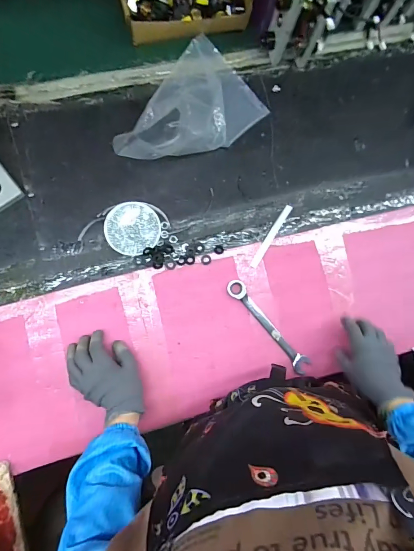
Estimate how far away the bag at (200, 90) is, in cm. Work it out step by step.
Edges: (115, 154), (225, 60)
Physical size across the line of sight ≈ 27.8 cm
Apparent size = √((225 − 115)² + (154 − 60)²) = 145 px
Focal length ≈ 320 px
Distance = focal length × physical size / apparent size = 320 × 27.8 / 145 = 61.4 cm
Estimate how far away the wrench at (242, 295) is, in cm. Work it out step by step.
Edges: (229, 282), (305, 371)
Physical size across the line of sight ≈ 21.7 cm
Apparent size = √((305 − 229)² + (371 − 282)²) = 117 px
Distance = focal length × physical size / apparent size = 320 × 21.7 / 117 = 59.4 cm
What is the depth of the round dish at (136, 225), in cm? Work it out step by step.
Edges: (103, 229), (161, 229)
Physical size across the line of sight ≈ 10.7 cm
Apparent size = 161 − 103 = 58 px
Distance = focal length × physical size / apparent size = 320 × 10.7 / 58 = 59.0 cm
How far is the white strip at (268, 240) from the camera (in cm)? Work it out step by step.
Edges: (289, 205), (252, 267)
Physical size across the line of sight ≈ 14.1 cm
Apparent size = √((289 − 252)² + (267 − 205)²) = 72 px
Distance = focal length × physical size / apparent size = 320 × 14.1 / 72 = 62.7 cm
